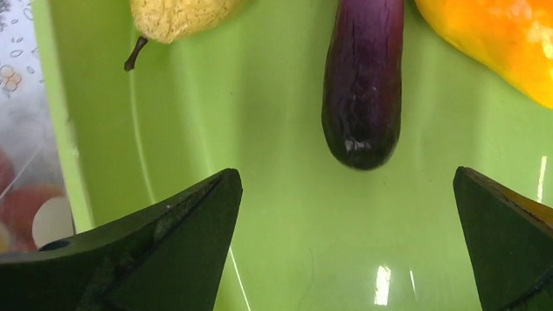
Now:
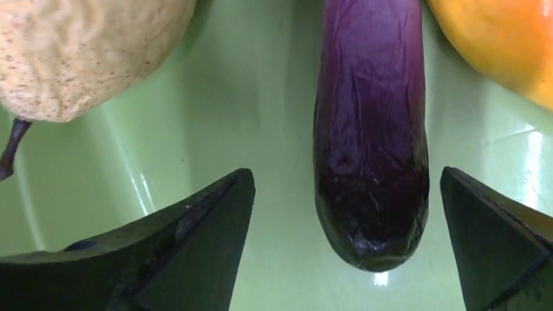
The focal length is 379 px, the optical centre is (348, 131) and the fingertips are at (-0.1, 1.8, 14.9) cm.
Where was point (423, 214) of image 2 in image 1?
[395, 125]
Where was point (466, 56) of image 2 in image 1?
[430, 22]
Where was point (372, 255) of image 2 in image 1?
[357, 150]
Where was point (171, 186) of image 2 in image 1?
[220, 113]
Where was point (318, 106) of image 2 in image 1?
[330, 47]
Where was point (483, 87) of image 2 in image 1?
[443, 48]
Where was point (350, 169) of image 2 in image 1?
[347, 84]
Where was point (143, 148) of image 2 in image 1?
[205, 82]
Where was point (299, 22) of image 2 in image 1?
[324, 2]
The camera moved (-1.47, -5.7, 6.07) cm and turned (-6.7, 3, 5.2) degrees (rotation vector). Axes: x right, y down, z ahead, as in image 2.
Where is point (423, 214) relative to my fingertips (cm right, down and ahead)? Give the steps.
In image 1: (395, 125)
Lens distortion: small
Corrected for the turn = (395, 125) rotated by (6.7, -3, -5.2) degrees = (373, 77)
Shift in y = 77 - 214 = -137 px
Pixels from centre = 77 - 131 = -54 px
Depth = (focal length × move down - pixels from centre × move ahead) / shift = (379 × (-5.7) - (-54) × 6.07) / (-137) = (-2160.3 - (-327.78)) / (-137) = -1832.52 / (-137) = 13.4 cm
Right of the camera = (x - centre x) × depth / focal length = (423 - 348) × 13.4 / 379 = 2.7 cm
Down from the camera = (y - centre y) × depth / focal length = (214 - 131) × 13.4 / 379 = 2.9 cm
From the fingertips = (right, down, depth) - fingertips = (2.7, 2.9, 13.4) - (-0.1, 1.8, 14.9) = (2.8, 1.1, -1.5) cm
Between the fingers? maybe
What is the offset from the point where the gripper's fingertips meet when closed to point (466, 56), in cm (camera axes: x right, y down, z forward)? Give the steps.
In image 1: (430, 22)
Lens distortion: small
Corrected for the turn = (430, 22) rotated by (6.7, -3, -5.2) degrees = (400, -33)
Shift in y = -33 - 56 = -89 px
Pixels from centre = -33 - 131 = -164 px
Depth = (focal length × move down - pixels from centre × move ahead) / shift = (379 × (-5.7) - (-164) × 6.07) / (-89) = (-2160.3 - (-995.48)) / (-89) = -1164.82 / (-89) = 13.1 cm
Right of the camera = (x - centre x) × depth / focal length = (466 - 348) × 13.1 / 379 = 4.1 cm
Down from the camera = (y - centre y) × depth / focal length = (56 - 131) × 13.1 / 379 = -2.6 cm
From the fingertips = (right, down, depth) - fingertips = (4.1, -2.6, 13.1) - (-0.1, 1.8, 14.9) = (4.2, -4.4, -1.8) cm
Between the fingers? no
